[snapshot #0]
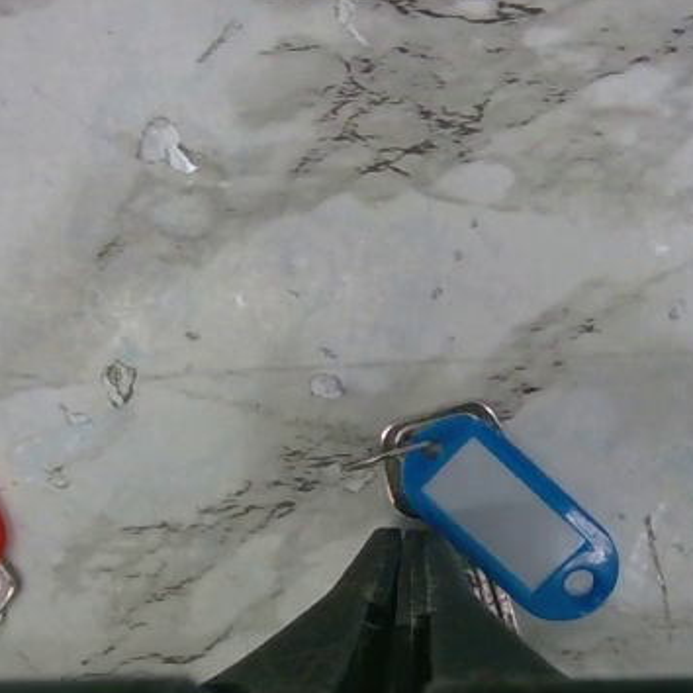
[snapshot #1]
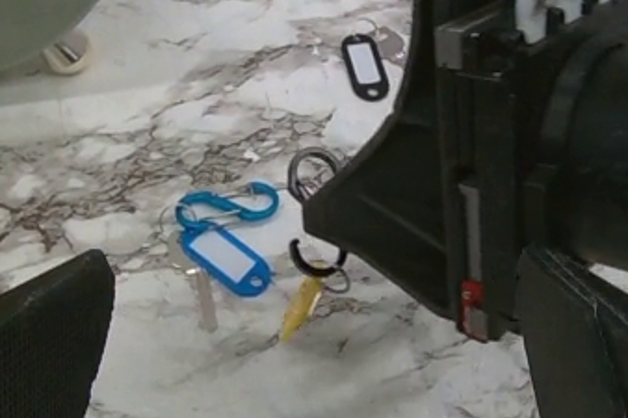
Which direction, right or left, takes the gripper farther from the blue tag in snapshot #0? left
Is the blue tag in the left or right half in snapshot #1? left
